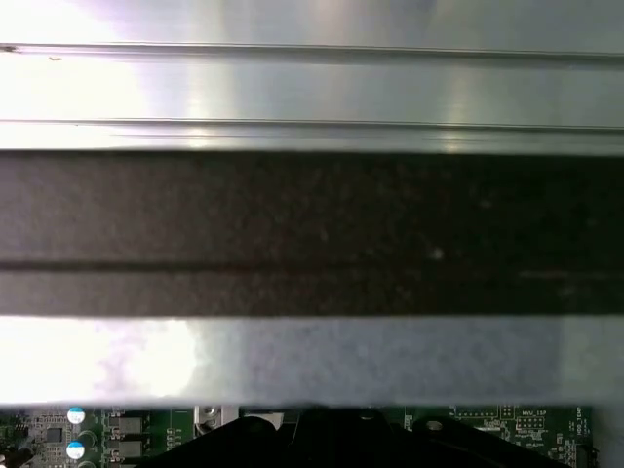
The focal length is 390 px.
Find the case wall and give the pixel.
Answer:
(313, 235)

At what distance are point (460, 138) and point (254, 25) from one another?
0.123 metres

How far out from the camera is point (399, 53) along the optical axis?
201 millimetres

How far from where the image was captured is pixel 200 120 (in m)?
0.202

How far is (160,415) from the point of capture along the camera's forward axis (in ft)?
0.571

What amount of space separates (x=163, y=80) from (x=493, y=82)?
0.174 metres

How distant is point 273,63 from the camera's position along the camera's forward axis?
20.1 cm

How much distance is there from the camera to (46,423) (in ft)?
0.567

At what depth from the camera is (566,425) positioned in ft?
0.586

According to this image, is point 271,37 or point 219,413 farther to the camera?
point 271,37

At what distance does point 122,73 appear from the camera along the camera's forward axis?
200 mm

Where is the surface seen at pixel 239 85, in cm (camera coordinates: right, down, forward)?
(-3.8, -8.0, 20.0)

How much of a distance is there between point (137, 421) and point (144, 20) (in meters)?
0.197

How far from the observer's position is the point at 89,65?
200 mm

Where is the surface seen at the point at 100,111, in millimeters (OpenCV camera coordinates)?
(-111, -67, 201)

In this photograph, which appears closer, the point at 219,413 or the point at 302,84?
the point at 219,413

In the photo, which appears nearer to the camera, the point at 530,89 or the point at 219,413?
the point at 219,413

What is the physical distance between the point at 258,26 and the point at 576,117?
174mm
